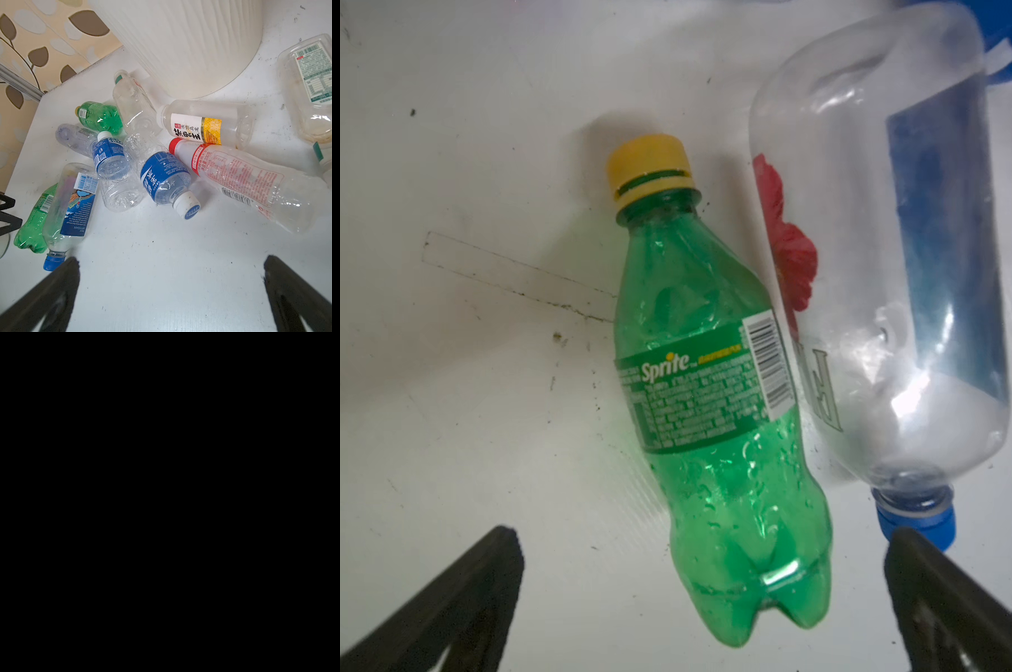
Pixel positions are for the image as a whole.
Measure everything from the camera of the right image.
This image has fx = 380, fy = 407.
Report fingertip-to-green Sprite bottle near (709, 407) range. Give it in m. 0.036
